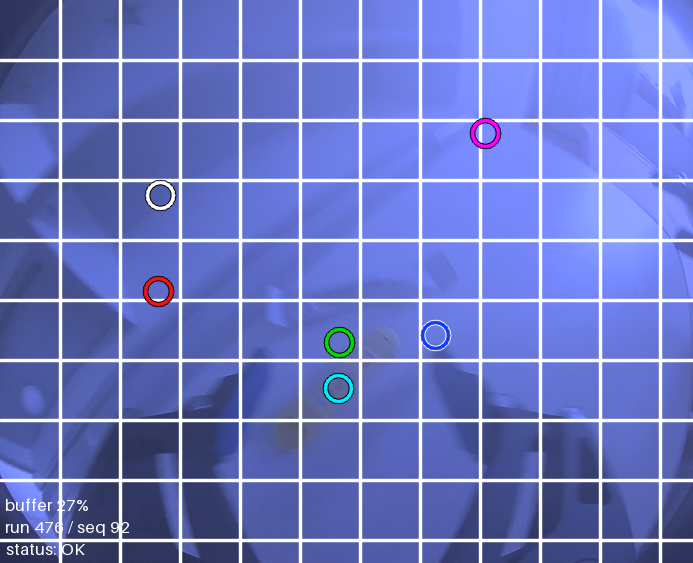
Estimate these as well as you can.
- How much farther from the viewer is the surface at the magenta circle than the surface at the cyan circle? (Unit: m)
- approx. 0.161 m
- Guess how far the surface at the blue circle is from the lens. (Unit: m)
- approx. 0.139 m
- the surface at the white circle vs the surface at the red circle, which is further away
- the surface at the white circle
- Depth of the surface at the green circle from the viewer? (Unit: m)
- approx. 0.141 m
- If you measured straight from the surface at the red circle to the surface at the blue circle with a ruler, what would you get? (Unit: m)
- approx. 0.194 m
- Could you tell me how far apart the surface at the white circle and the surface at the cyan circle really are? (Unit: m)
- approx. 0.273 m
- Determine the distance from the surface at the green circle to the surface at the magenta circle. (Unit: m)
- approx. 0.329 m
